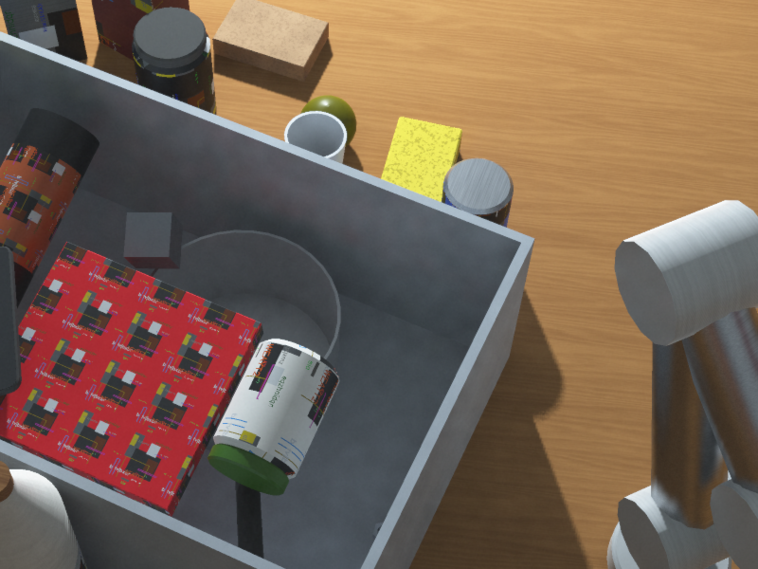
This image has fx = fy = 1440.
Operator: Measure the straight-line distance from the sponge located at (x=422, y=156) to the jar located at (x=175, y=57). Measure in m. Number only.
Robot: 0.29
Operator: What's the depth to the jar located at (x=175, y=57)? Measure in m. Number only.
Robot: 1.56
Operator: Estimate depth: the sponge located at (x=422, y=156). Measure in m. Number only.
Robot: 1.62
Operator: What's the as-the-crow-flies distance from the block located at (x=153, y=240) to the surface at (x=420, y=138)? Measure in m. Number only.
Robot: 0.38
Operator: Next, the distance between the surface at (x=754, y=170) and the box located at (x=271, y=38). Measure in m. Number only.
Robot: 0.59
